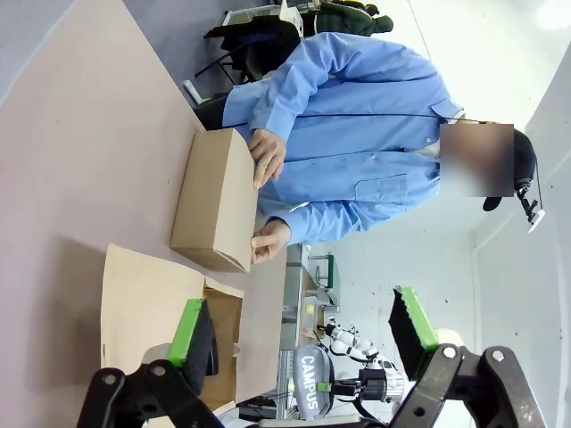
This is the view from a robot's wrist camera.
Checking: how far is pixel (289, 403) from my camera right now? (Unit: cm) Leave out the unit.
187

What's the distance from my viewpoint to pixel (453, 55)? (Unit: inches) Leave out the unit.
91

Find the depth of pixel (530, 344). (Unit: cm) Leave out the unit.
193

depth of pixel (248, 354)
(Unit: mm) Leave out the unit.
881

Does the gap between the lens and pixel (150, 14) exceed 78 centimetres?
yep

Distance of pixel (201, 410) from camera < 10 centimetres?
yep

